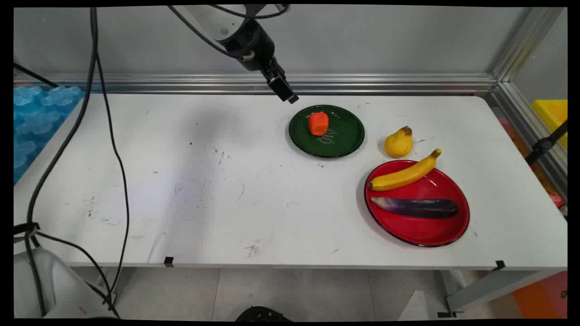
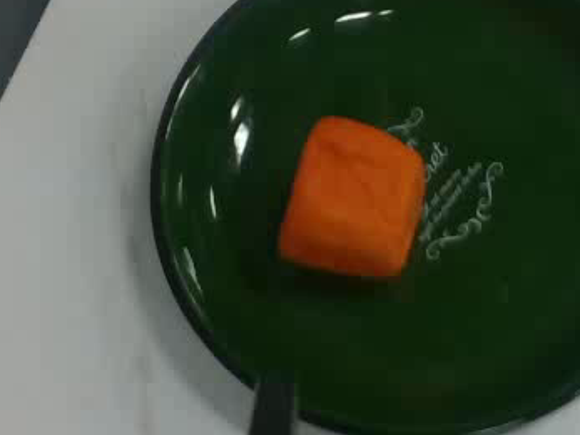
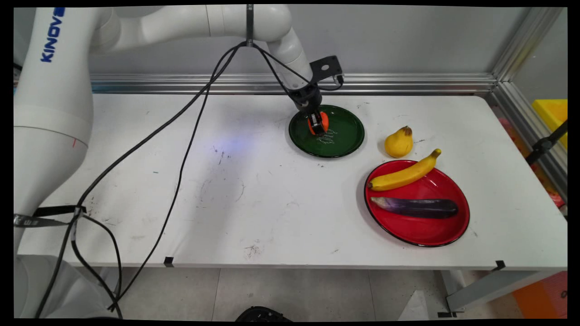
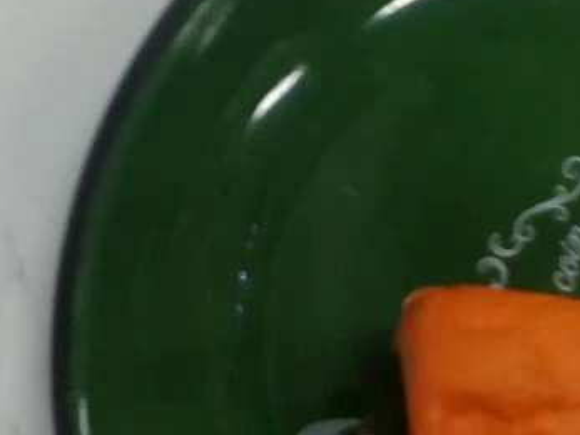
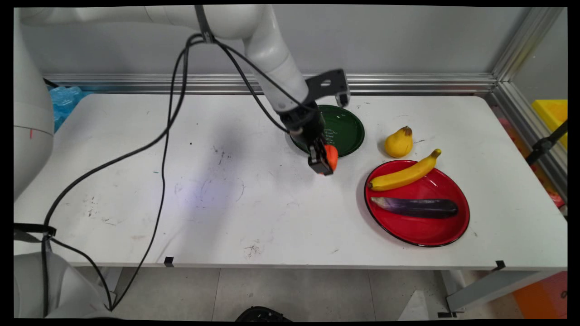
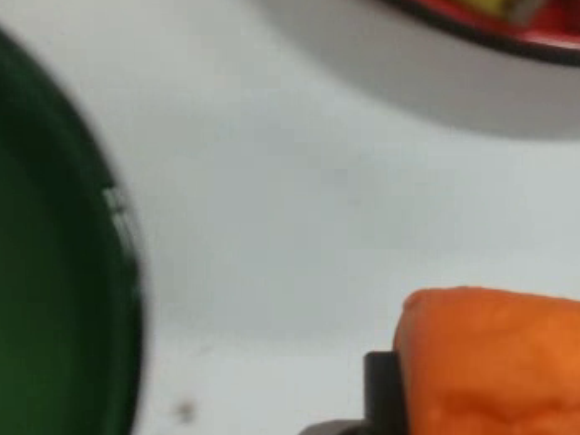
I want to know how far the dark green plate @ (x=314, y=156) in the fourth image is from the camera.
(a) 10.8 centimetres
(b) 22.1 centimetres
(b)
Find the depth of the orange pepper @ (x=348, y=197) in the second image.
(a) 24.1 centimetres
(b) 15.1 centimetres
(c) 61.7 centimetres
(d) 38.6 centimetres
(d)
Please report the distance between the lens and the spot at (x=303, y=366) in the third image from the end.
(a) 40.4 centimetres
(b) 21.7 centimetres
(b)
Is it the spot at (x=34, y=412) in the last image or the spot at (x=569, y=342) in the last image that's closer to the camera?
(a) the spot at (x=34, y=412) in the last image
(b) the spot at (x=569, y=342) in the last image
(b)
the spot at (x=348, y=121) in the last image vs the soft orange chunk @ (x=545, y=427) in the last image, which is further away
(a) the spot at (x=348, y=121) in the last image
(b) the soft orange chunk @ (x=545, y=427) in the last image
(a)
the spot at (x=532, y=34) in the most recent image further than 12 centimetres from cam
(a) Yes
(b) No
(a)
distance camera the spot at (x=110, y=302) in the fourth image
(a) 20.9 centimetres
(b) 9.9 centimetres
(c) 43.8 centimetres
(a)
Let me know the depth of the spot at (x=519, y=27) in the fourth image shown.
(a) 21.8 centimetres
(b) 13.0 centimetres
(a)
